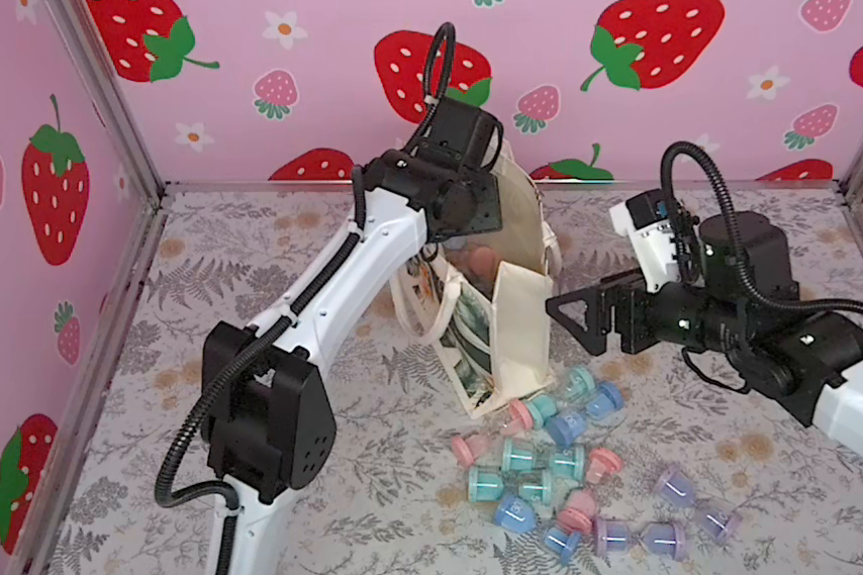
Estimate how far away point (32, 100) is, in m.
0.987
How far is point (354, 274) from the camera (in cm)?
60.0
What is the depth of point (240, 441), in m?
0.575
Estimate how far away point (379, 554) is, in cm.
86.2
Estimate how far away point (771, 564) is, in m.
0.857
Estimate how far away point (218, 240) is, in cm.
116.6
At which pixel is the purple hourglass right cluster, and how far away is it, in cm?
(676, 486), 88.2 cm
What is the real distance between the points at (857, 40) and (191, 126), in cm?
101.9
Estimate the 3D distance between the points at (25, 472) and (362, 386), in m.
0.430
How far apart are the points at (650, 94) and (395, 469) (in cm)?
67.6
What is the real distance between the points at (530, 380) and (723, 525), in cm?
29.3
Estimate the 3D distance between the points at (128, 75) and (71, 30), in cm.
11.2
